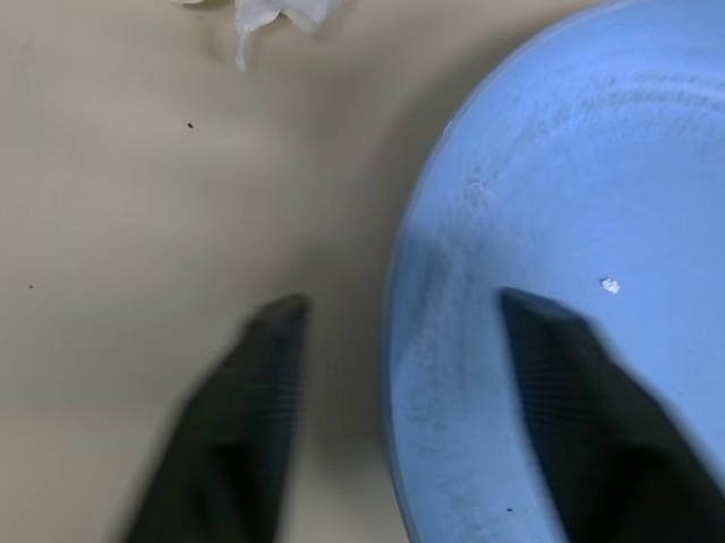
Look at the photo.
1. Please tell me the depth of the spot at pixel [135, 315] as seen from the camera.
It's 4.4in away.
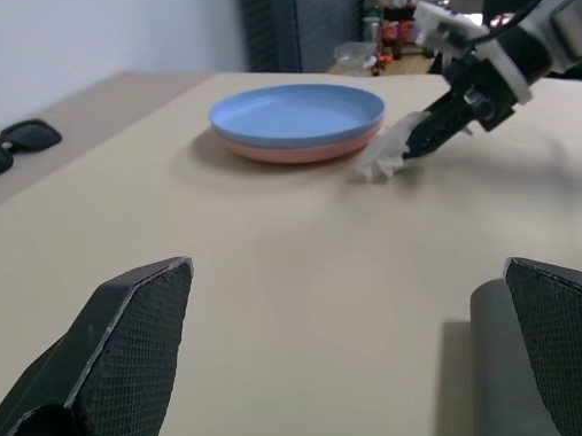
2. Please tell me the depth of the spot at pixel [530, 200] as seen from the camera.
It's 13.9in away.
